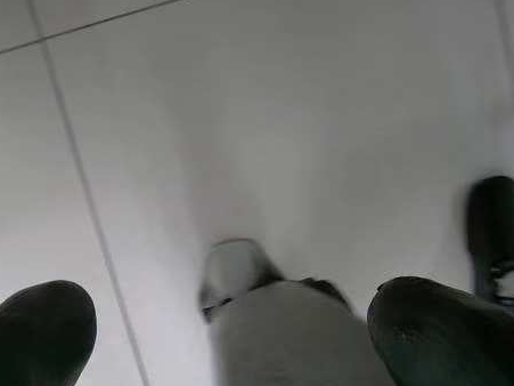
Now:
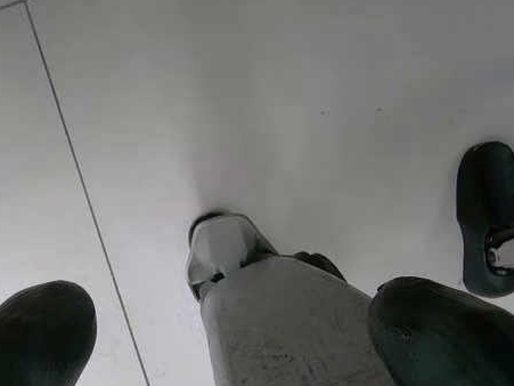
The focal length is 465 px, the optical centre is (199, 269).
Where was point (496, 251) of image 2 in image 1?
[500, 281]
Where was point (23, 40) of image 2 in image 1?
[39, 78]
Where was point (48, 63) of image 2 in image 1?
[63, 100]
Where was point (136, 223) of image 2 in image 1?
[147, 256]
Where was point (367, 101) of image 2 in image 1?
[371, 138]
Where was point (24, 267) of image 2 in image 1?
hidden
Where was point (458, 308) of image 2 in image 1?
on the gripper
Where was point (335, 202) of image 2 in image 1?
[343, 236]
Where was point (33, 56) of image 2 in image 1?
[48, 93]
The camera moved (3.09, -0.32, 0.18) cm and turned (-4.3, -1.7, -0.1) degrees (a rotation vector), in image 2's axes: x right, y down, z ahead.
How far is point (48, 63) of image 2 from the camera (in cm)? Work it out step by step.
Match in image 1: (63, 100)
Lens distortion: small
Corrected for the turn = (63, 100) rotated by (4.3, 1.7, 0.1) degrees = (74, 61)
Parallax in x = 74 - 48 = 26 px
Pixels from centre = 74 - 199 = -125 px
Depth = (focal length * move right - pixels from centre * move ahead) / parallax = (465 * 3.09 - (-125) * 0.18) / 26 = (1436.85 - (-22.5)) / 26 = 1459.35 / 26 = 56.1 cm
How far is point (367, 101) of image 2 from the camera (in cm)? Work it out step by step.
Match in image 1: (371, 138)
Lens distortion: small
Corrected for the turn = (371, 138) rotated by (4.3, 1.7, 0.1) degrees = (392, 98)
Parallax in x = 392 - 367 = 25 px
Pixels from centre = 392 - 199 = 193 px
Depth = (focal length * move right - pixels from centre * move ahead) / parallax = (465 * 3.09 - 193 * 0.18) / 25 = (1436.85 - 34.74) / 25 = 1402.11 / 25 = 56.1 cm
